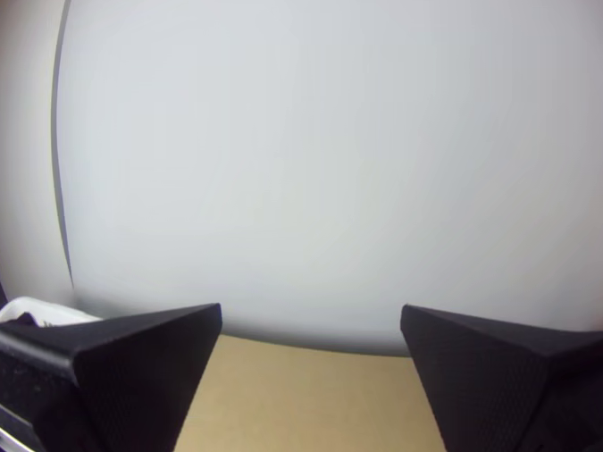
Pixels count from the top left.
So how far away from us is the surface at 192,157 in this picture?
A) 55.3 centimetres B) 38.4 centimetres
A
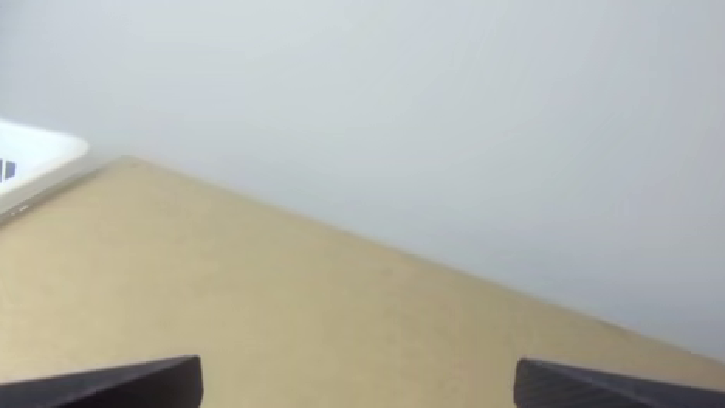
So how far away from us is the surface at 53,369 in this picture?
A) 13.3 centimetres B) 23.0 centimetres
B
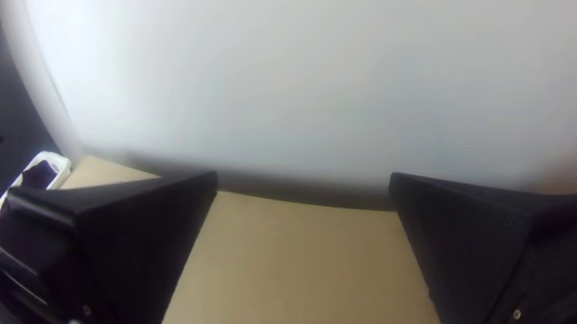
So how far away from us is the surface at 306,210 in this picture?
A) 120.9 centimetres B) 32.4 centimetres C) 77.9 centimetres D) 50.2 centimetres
D
